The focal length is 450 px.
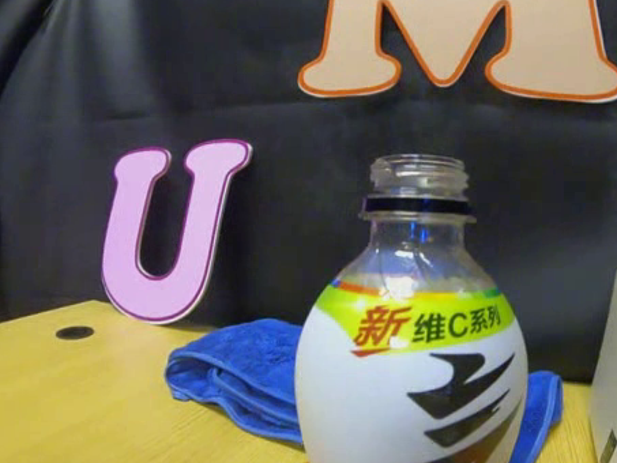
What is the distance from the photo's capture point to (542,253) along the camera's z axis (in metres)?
0.411

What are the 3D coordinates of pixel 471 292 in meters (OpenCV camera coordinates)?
(0.037, 0.015, 0.094)

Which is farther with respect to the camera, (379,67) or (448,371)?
(379,67)

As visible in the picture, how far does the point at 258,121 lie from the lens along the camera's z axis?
1.848 feet

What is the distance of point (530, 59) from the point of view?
1.305 ft

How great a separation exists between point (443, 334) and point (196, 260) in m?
0.540

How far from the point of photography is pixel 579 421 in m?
0.312

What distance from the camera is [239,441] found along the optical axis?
314mm

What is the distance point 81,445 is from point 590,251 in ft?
1.755

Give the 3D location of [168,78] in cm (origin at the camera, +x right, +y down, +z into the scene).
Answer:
(-24.0, -28.4, 65.2)

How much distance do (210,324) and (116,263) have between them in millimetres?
225

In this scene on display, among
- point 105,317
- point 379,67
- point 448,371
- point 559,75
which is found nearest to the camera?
point 448,371

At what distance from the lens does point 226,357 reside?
411 millimetres

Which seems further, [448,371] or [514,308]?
[514,308]

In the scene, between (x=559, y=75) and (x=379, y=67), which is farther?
(x=379, y=67)

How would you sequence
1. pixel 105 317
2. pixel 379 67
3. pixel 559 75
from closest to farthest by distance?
pixel 559 75
pixel 379 67
pixel 105 317

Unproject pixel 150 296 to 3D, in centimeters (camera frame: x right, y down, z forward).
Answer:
(-25.1, 10.4, 64.7)

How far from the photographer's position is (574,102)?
38.0cm

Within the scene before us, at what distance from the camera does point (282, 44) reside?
0.541 meters

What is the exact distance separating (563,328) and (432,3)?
0.460 m

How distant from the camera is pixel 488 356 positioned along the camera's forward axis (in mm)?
85

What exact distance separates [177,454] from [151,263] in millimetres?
446

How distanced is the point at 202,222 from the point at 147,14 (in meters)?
0.492
